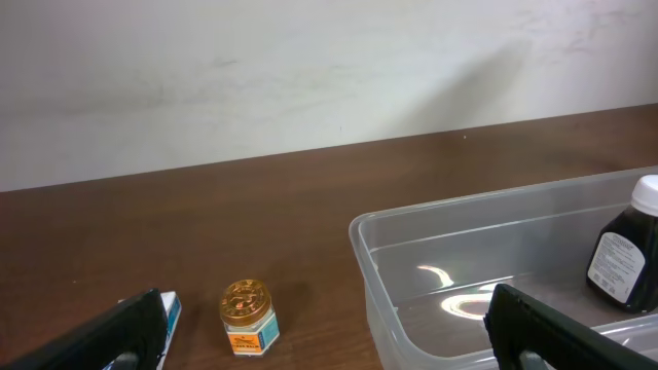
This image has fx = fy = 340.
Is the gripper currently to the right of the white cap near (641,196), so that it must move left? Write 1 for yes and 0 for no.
0

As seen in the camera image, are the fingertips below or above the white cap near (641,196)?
below

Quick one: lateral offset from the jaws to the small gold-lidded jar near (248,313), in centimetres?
left: 6.0 centimetres

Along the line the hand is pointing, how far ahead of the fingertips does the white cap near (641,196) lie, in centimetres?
around 15.0 centimetres

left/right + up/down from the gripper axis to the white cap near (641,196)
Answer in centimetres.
right: 23.4 centimetres, down: 4.5 centimetres

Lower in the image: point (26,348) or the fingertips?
point (26,348)

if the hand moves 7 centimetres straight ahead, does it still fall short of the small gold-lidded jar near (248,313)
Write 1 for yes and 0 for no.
1

